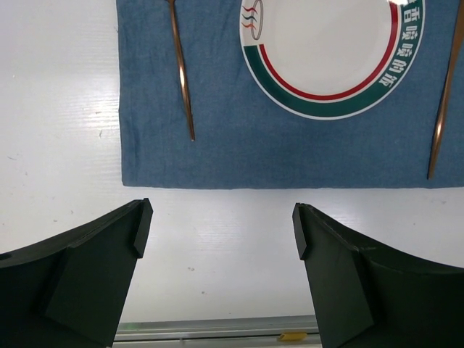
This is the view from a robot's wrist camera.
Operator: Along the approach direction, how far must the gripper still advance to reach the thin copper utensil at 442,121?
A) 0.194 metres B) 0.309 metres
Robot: A
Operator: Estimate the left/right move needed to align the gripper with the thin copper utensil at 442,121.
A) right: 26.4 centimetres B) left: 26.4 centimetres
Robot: A
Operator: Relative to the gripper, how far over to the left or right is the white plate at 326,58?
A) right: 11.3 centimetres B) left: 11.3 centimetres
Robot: A
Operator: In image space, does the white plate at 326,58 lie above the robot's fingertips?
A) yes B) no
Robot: A
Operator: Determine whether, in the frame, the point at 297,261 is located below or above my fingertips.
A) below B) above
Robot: A
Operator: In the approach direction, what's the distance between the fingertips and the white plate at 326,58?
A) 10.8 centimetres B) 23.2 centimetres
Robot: B
